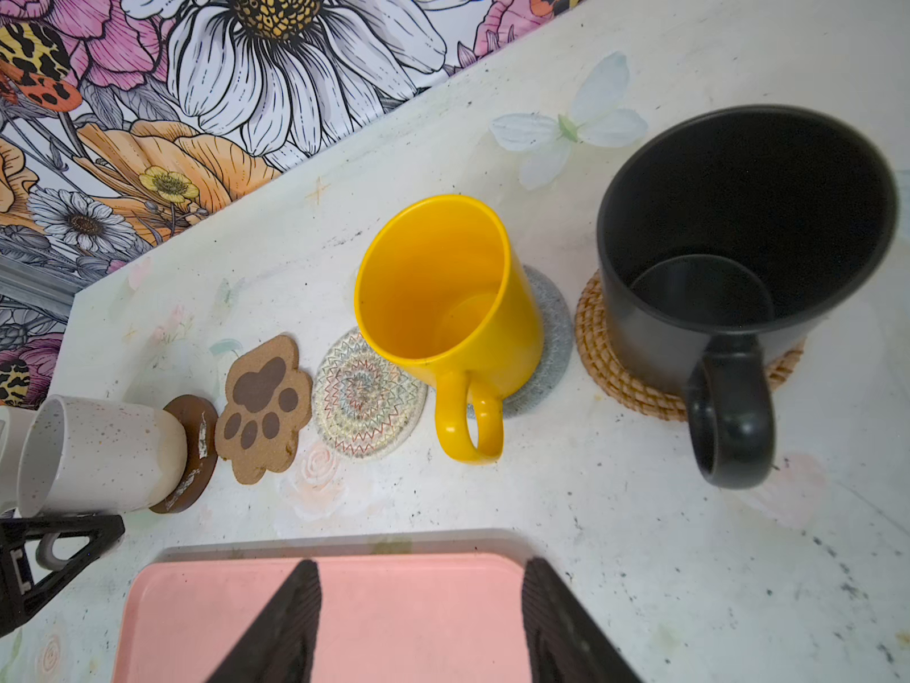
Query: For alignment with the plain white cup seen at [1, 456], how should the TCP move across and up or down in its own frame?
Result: left 349 mm, down 122 mm
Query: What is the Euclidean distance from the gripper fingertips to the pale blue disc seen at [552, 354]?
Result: ~177 mm
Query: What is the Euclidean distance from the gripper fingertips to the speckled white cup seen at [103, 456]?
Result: ~314 mm
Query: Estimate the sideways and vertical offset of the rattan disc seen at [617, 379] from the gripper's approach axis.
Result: right 117 mm, down 21 mm
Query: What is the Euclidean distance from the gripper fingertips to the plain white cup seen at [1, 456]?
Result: ~418 mm
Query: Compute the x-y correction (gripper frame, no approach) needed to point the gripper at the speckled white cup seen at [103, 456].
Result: left 240 mm, down 105 mm
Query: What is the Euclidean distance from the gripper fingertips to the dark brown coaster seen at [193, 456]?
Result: ~345 mm
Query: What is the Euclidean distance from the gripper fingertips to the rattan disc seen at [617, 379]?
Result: ~177 mm
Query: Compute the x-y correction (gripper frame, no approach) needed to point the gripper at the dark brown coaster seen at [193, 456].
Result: left 212 mm, down 150 mm
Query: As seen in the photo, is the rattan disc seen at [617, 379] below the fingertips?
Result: no
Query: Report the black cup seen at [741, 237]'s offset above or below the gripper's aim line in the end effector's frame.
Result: up 55 mm
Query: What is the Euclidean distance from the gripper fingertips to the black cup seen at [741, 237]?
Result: ~206 mm
